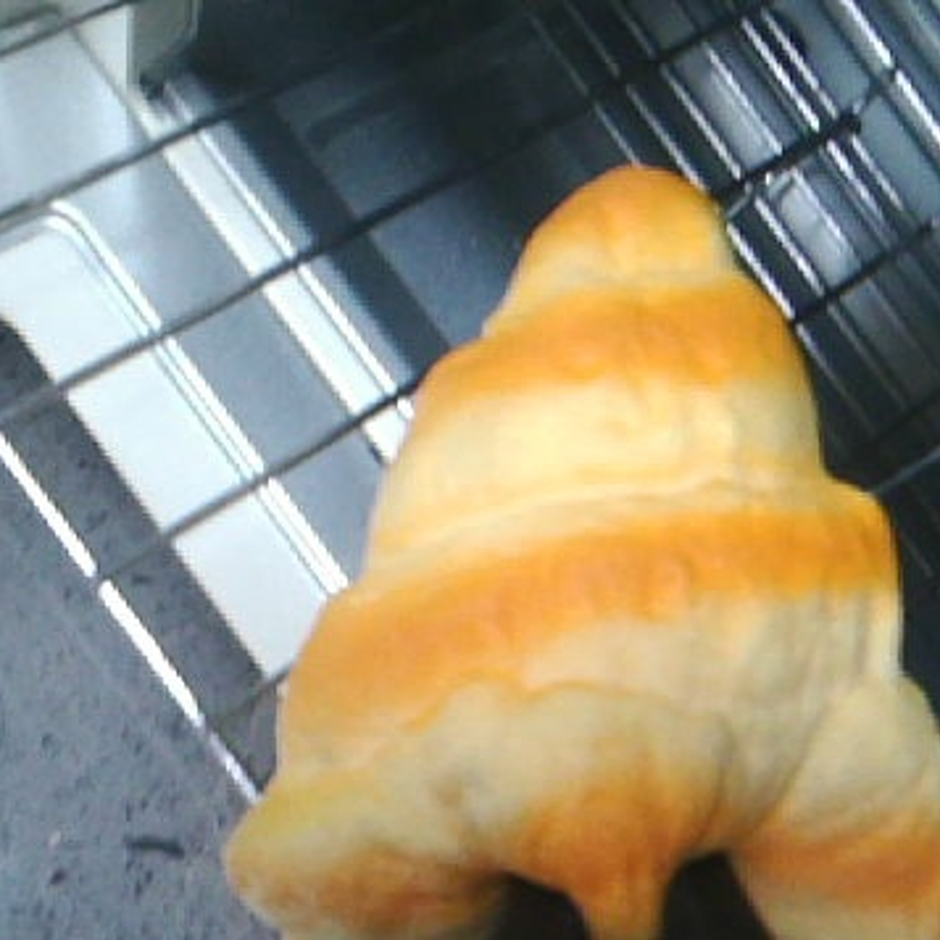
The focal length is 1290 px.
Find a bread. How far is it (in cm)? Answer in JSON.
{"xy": [606, 659], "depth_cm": 10.7}
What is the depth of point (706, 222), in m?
0.132
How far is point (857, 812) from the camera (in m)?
0.115
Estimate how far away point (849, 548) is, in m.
0.120
